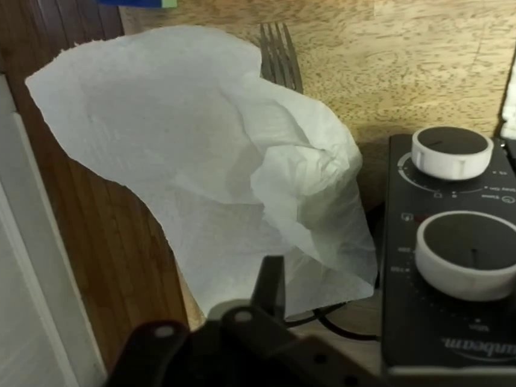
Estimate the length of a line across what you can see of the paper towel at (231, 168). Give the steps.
Physical size: about 23.2 cm
Edges: (119, 38), (345, 301)
Apparent size = sqrt((345 - 119)^2 + (301 - 38)^2) = 347 px
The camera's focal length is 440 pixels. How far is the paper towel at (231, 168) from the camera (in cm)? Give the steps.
Depth = focal length * physical size / apparent size = 440 * 23.2 / 347 = 29.4 cm
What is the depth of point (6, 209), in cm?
138.1
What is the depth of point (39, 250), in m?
1.513
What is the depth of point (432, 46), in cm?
28.5
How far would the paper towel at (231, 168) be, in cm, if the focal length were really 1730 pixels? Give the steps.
Depth = focal length * physical size / apparent size = 1730 * 23.2 / 347 = 115.7 cm
